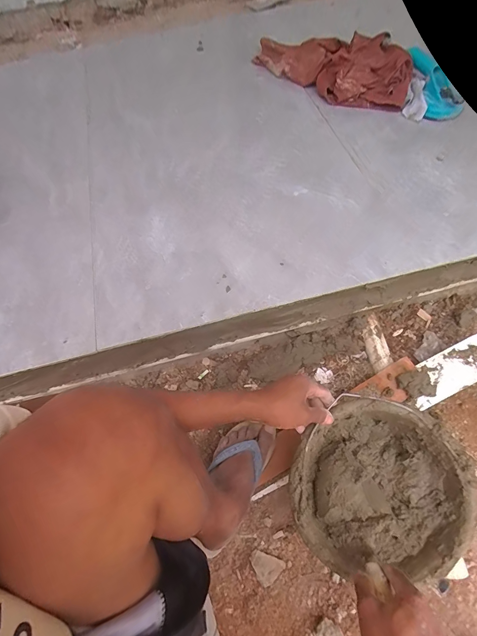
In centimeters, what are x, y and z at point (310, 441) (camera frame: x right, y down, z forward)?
(10.7, 18.6, 47.7)

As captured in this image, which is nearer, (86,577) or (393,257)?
(86,577)

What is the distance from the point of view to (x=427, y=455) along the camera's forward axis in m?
0.500

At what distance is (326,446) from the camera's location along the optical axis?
536 millimetres

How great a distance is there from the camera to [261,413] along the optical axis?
42.2 cm

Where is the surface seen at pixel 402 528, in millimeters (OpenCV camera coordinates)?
(251, 322, 480)

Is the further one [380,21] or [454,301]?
[380,21]

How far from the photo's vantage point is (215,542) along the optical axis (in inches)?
19.44

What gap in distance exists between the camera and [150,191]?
28.40 inches

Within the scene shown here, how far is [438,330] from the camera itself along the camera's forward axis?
74.9cm

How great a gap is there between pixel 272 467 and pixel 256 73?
3.355ft

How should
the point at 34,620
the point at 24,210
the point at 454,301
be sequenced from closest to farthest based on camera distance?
the point at 34,620, the point at 24,210, the point at 454,301

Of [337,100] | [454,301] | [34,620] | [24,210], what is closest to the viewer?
[34,620]

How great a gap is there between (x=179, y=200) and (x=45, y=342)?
39.5 centimetres

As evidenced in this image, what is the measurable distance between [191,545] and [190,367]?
40.4 cm

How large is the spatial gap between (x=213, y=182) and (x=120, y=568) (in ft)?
2.334

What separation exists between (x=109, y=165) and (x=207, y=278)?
1.402 feet

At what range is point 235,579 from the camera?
54.7cm

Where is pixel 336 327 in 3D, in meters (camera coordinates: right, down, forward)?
(0.224, 0.023, 0.737)

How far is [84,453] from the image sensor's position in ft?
0.628

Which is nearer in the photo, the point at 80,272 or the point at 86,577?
the point at 86,577

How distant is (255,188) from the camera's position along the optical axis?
718 mm

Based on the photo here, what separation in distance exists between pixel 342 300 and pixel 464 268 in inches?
10.16
